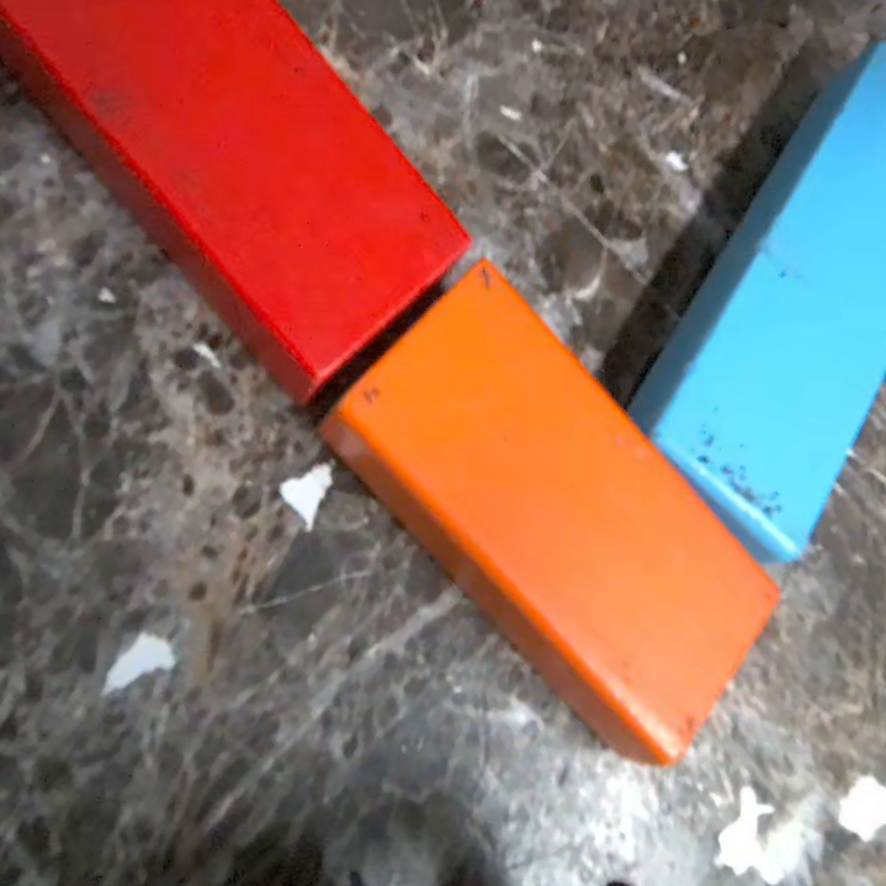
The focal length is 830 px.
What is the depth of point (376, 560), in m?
0.11
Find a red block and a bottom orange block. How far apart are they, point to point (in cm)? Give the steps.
Red block: at (153, 44), depth ≈ 10.1 cm
Bottom orange block: at (481, 429), depth ≈ 10.6 cm
Gap in the image plane ≈ 5.9 cm
Depth gap = 10.6 - 10.1 = 0.5 cm
Straight-line distance = √(gap in the image plane² + depth gap²) = √(5.9² + 0.5²) = 5.9 cm
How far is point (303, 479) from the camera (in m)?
0.11
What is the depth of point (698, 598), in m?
0.11
